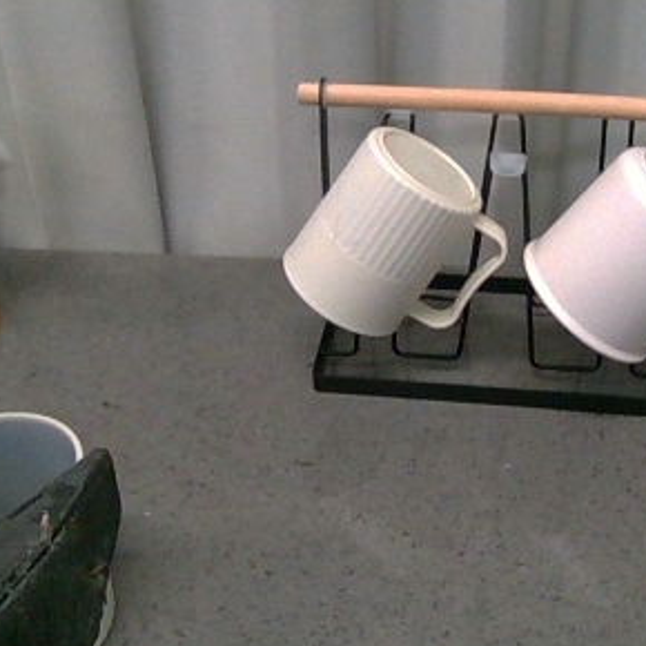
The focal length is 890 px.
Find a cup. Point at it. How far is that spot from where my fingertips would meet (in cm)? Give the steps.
Where the fingertips would meet: at (463, 472), depth ≈ 10.0 cm
Cup: at (364, 261), depth ≈ 48.7 cm
Ahead = object depth − fingertip depth = 48.7 − 10.0 = 38.7 cm
Right of the fingertips ≈ -2.4 cm
Down from the fingertips ≈ -2.9 cm
Distance = √(ahead² + right² + down²) = √(38.7² + (-2.4)² + (-2.9)²) = 38.9 cm
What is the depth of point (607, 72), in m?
0.64
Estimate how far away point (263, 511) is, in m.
0.47
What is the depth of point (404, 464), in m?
0.51
